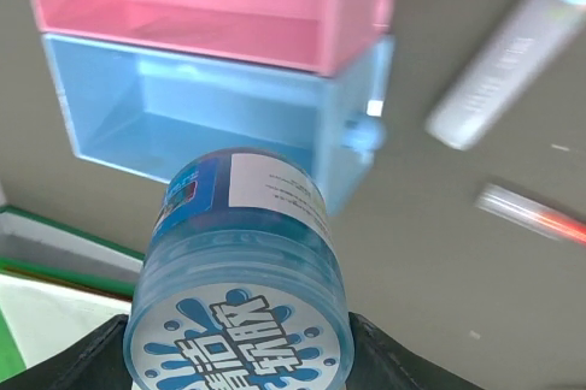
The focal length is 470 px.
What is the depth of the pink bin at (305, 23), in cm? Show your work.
Real size: about 18.1 cm
Edges: (40, 25), (387, 25)
Size in the image = 387 - 40 = 347 px
Depth = focal length * real size / size in the image = 470 * 18.1 / 347 = 24.5 cm
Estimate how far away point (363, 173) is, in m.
0.283
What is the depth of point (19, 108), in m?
0.418
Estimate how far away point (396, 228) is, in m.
0.291
